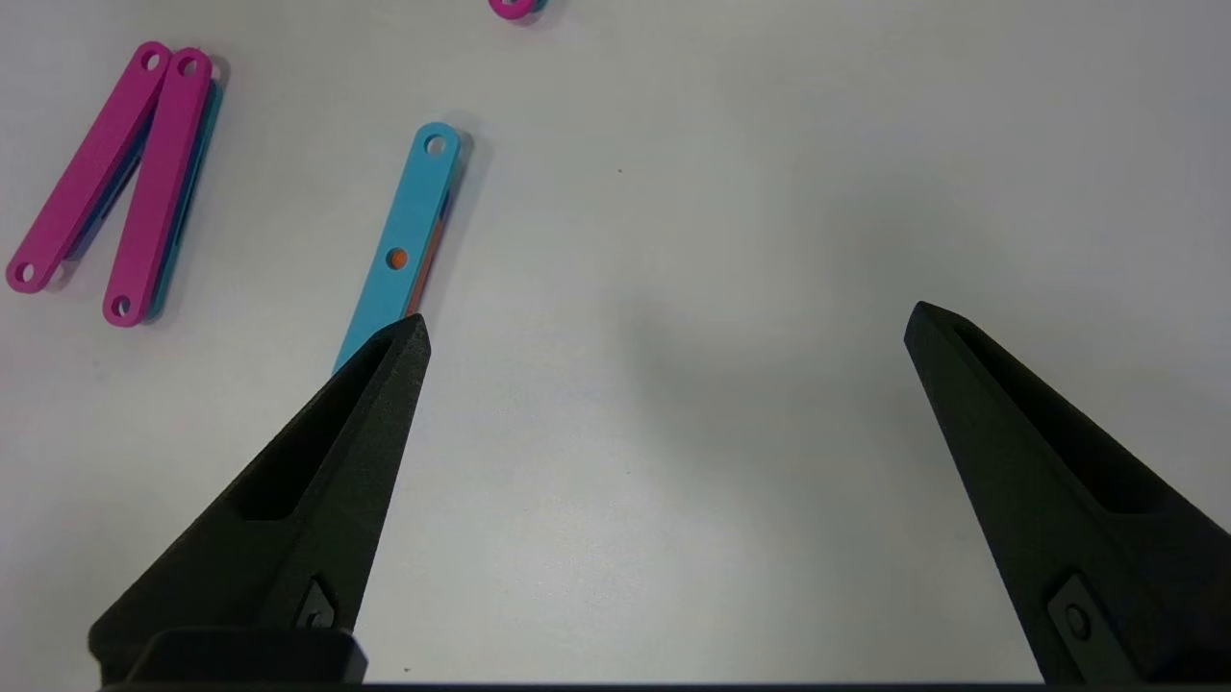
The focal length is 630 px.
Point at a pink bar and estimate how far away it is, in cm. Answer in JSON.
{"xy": [121, 118], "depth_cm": 28.1}
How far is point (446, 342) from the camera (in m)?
0.26
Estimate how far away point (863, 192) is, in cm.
24.3
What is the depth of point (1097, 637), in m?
0.07
